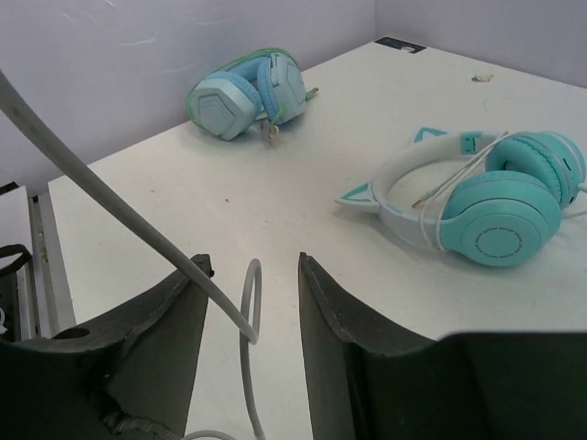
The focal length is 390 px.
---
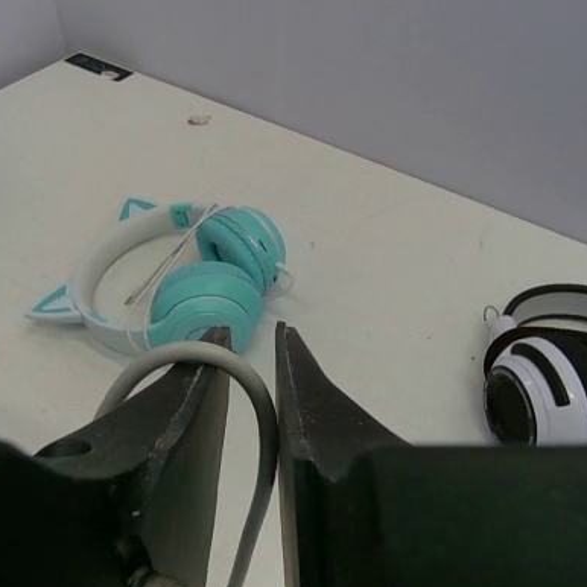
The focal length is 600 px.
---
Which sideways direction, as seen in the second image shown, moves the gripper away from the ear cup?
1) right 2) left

1)

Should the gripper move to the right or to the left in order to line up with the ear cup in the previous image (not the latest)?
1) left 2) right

2)

